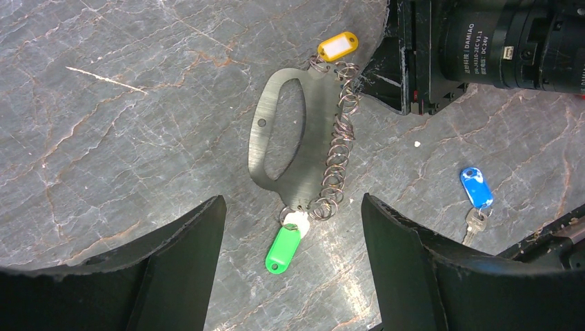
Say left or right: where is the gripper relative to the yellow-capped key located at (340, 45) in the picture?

left

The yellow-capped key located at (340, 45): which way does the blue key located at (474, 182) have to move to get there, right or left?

left

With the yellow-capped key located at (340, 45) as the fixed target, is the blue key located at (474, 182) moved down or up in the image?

up

